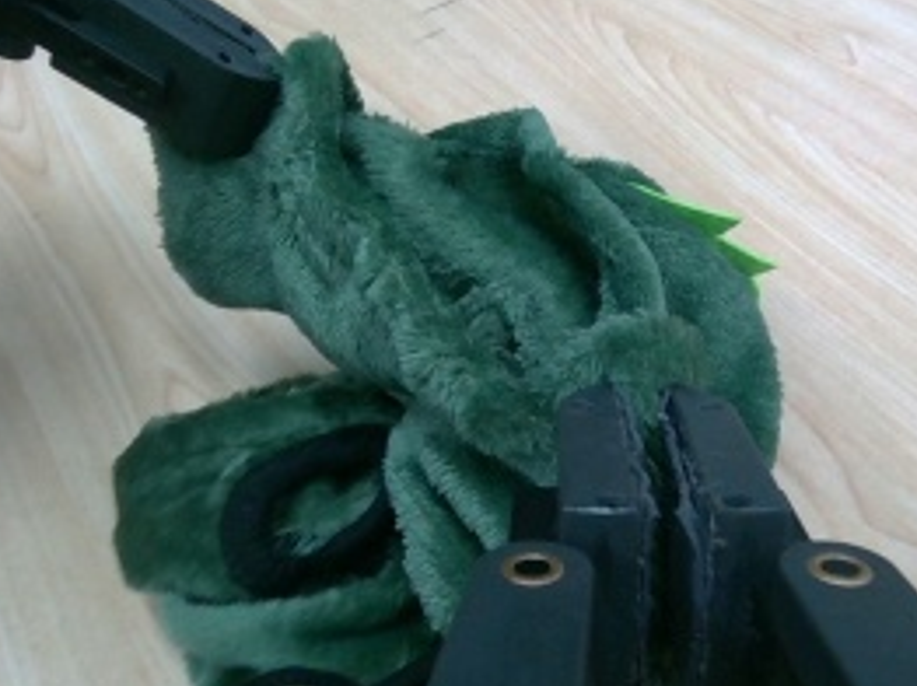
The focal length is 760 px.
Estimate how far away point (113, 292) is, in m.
0.267
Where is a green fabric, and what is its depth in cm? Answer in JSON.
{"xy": [477, 264], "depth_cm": 14.5}
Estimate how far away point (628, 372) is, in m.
0.111
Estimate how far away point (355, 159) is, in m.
0.164
